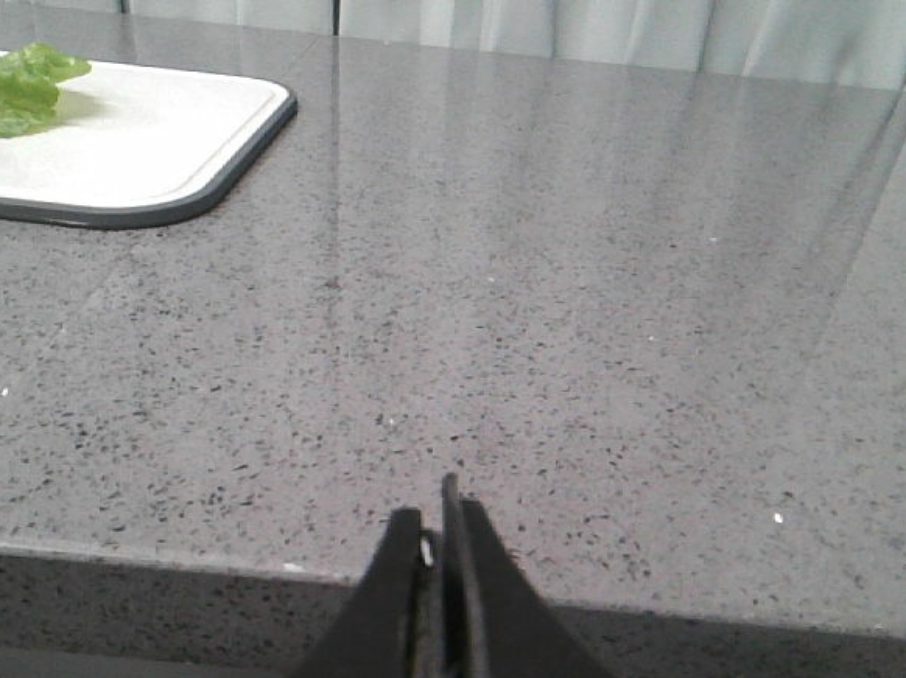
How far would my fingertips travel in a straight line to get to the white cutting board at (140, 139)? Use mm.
The separation between the fingertips and the white cutting board at (140, 139) measures 361 millimetres.

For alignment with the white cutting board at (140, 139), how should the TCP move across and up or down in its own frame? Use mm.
Aligning the claw with the white cutting board at (140, 139) in the gripper's own frame takes 156 millimetres to the left and 35 millimetres up.

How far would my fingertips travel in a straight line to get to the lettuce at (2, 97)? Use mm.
The separation between the fingertips and the lettuce at (2, 97) measures 397 millimetres.

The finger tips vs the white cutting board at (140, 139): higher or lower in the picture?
The finger tips are lower in the picture.

